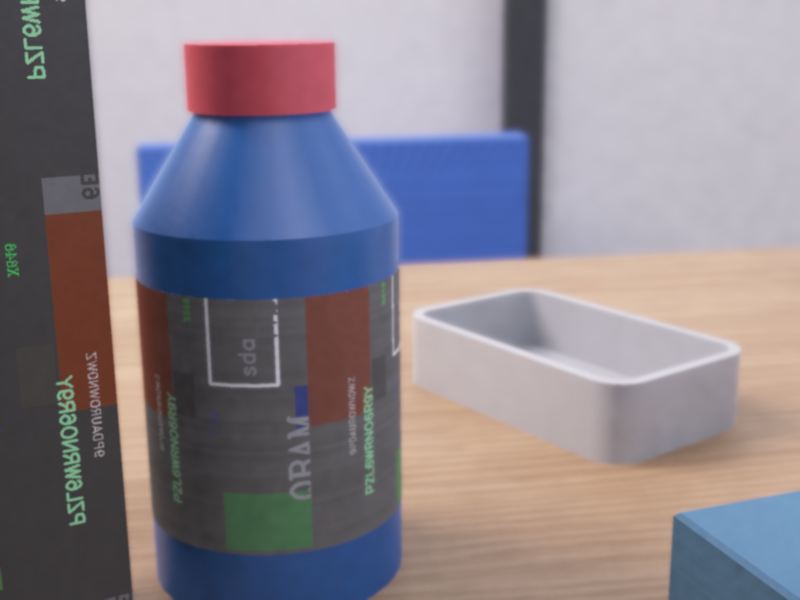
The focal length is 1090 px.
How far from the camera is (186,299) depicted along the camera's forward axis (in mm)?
205

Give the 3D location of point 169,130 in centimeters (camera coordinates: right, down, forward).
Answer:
(-57.6, -42.2, 272.6)

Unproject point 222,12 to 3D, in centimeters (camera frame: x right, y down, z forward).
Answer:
(-43.0, -69.6, 264.4)

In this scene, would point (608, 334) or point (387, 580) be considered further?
point (608, 334)

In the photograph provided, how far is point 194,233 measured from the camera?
202 mm

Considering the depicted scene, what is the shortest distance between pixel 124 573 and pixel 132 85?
104.88 inches

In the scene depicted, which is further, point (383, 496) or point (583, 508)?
point (583, 508)

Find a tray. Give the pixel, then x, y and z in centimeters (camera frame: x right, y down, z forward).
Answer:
(572, 394), at (4.7, 2.6, 29.9)

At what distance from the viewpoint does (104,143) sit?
2.743 metres

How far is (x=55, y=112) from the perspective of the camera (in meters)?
0.155

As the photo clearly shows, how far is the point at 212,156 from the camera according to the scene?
20.6 cm

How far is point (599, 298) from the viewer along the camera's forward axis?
0.464 metres

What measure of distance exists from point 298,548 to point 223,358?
4.2 centimetres

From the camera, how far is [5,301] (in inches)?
6.19

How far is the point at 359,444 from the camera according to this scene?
218 millimetres

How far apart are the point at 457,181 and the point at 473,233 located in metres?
0.100

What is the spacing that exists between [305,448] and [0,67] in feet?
0.307

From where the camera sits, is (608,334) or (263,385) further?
(608,334)
